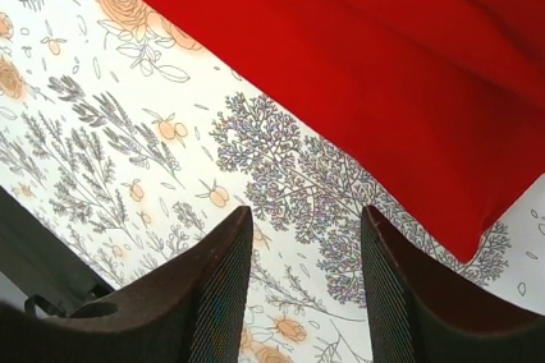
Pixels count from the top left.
Question: State the lateral offset of the red t-shirt near (412,32) with respect to the gripper tips.
A) left by 4 cm
B) right by 4 cm
Answer: B

Question: Estimate how much forward motion is left before the fingertips draw even with the red t-shirt near (412,32).
A) 2 cm
B) 7 cm
C) 4 cm
Answer: B

